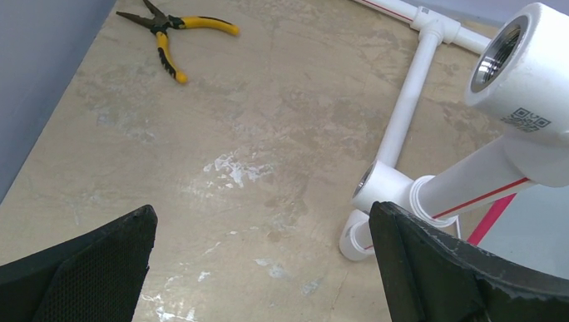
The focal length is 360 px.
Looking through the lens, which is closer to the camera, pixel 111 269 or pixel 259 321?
pixel 111 269

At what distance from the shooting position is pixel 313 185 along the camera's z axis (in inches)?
16.36

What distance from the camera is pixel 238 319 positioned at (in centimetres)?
34.8

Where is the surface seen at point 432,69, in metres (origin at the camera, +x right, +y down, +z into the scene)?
(0.217, -0.134, 0.513)

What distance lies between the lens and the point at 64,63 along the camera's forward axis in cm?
43.5

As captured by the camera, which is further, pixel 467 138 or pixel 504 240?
pixel 467 138

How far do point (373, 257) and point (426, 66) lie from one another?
0.27 meters

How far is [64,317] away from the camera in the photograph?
0.08m

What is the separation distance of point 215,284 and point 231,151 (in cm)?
14.7

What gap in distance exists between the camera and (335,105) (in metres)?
0.47

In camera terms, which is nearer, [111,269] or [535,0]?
[111,269]

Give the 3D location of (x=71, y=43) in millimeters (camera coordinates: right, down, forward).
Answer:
(-268, -147, 443)

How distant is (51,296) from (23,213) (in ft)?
1.18

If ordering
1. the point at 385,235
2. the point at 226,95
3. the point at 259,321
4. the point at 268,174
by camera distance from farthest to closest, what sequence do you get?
the point at 226,95 → the point at 268,174 → the point at 259,321 → the point at 385,235

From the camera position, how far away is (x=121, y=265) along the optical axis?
0.11 meters

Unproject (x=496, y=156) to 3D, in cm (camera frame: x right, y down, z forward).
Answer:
(9.1, -0.2, 15.1)

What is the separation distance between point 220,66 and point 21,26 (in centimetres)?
21.5

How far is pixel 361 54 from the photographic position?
0.51m

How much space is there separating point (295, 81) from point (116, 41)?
24.1cm

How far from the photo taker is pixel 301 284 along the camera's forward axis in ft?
1.21

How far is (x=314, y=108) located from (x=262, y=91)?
0.07 meters

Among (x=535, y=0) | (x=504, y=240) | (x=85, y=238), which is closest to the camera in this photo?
(x=85, y=238)

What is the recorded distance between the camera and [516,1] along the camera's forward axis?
22.36 inches
